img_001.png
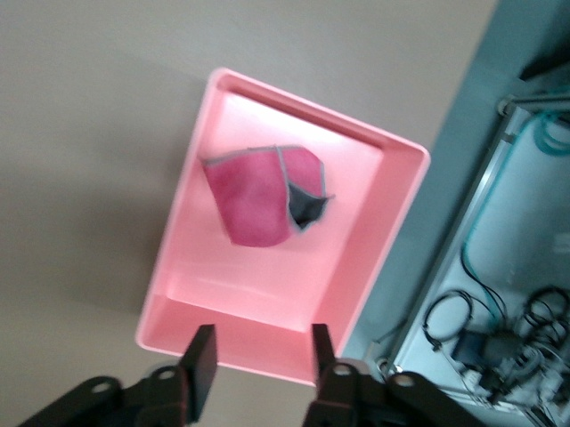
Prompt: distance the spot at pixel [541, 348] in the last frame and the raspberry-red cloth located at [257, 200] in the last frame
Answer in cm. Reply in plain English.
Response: distance from the spot at pixel [541, 348] in the last frame to the raspberry-red cloth located at [257, 200] in the last frame is roughly 145.9 cm

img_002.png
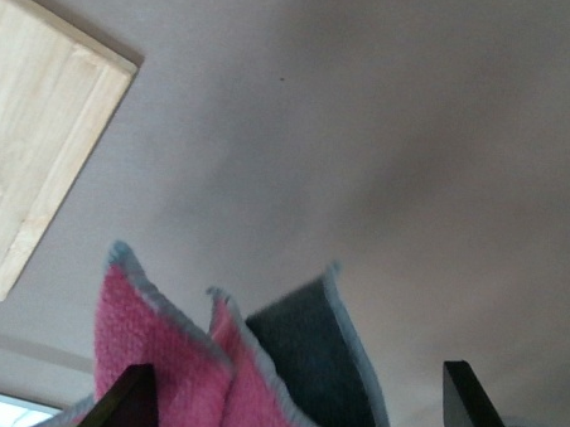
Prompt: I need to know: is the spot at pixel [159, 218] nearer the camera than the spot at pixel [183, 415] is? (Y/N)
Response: N

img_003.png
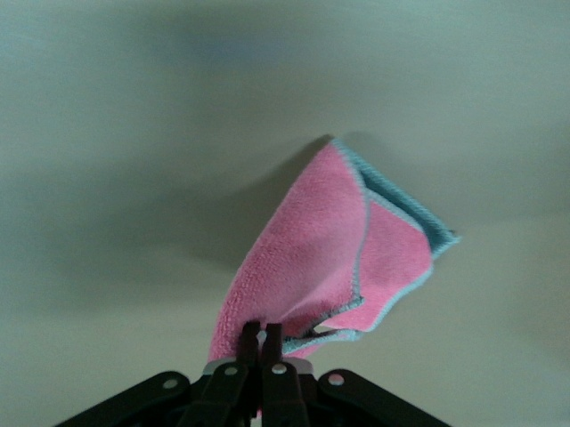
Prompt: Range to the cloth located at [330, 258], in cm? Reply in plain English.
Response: Looking through the camera, the cloth located at [330, 258] is about 19.3 cm away.

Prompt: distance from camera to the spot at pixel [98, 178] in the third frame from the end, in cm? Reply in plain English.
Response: Along the camera's viewing axis, the spot at pixel [98, 178] in the third frame from the end is 43.0 cm out.

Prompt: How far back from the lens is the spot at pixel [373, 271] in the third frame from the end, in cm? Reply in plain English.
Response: The camera is separated from the spot at pixel [373, 271] in the third frame from the end by 41.0 cm.

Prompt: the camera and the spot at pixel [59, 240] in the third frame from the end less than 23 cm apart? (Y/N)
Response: N

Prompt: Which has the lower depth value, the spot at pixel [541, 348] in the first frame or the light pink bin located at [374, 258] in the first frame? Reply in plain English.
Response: Checking the spot at pixel [541, 348] in the first frame against the light pink bin located at [374, 258] in the first frame, the one with less depth is the light pink bin located at [374, 258] in the first frame.

